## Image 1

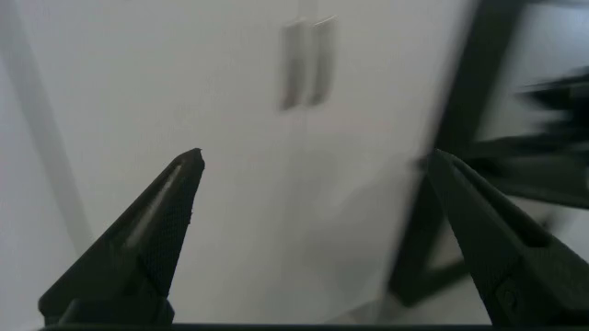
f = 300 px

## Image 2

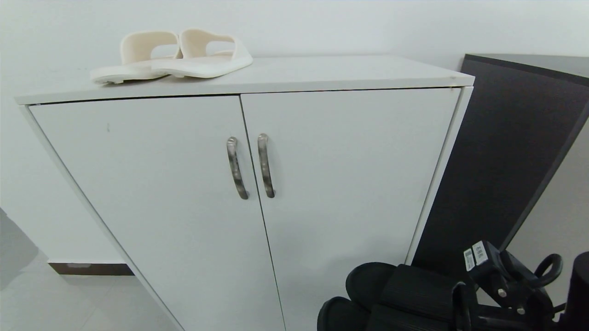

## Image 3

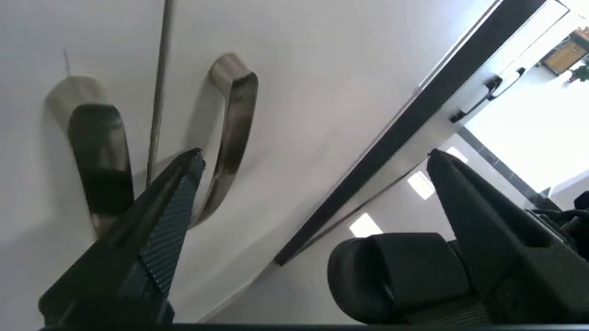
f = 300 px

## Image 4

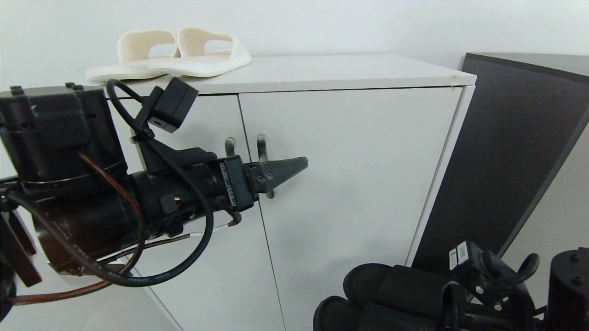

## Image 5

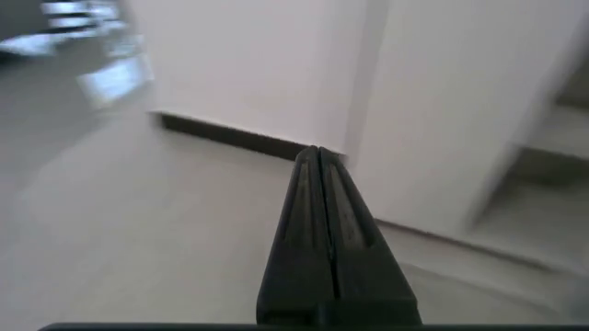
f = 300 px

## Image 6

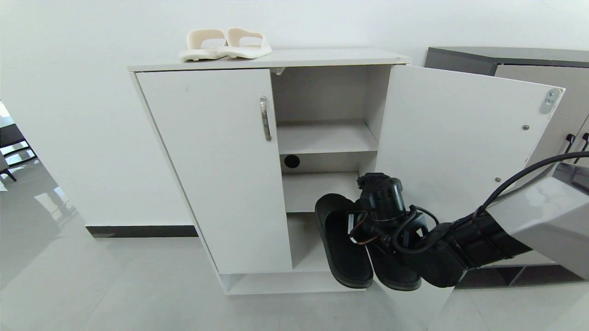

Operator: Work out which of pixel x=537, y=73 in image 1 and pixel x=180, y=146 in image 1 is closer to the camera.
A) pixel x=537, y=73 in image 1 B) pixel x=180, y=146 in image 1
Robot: B)
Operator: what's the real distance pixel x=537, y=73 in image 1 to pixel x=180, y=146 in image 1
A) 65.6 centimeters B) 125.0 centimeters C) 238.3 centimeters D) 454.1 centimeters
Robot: A)
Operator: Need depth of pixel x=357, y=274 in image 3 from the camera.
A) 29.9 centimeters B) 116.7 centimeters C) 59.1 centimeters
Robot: A)
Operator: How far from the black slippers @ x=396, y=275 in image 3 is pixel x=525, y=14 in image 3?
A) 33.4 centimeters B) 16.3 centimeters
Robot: A)
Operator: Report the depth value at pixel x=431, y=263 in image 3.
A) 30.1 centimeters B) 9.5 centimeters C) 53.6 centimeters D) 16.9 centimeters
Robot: A)
